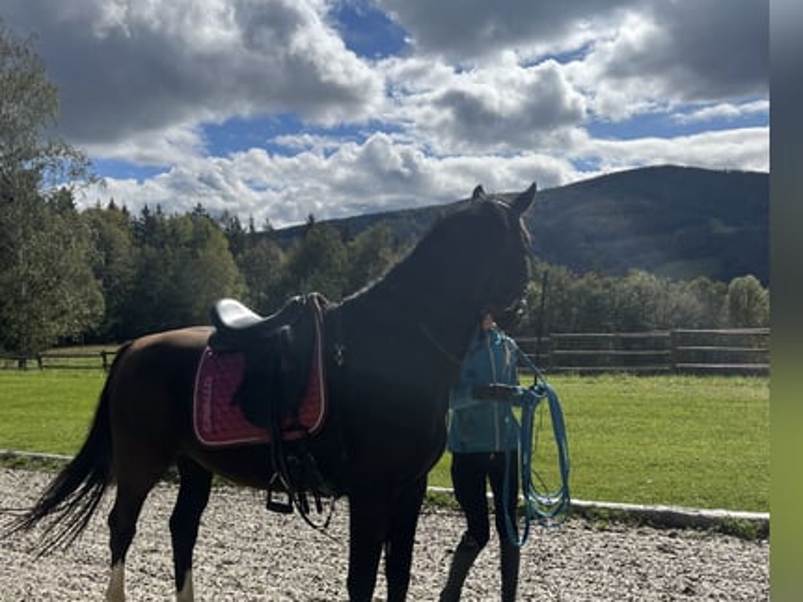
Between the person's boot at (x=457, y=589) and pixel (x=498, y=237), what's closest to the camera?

Pixel (x=498, y=237).

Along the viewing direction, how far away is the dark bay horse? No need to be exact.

12ft.

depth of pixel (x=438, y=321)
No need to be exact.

12ft.

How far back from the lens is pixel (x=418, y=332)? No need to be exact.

12ft.

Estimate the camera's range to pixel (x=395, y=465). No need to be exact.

12ft.

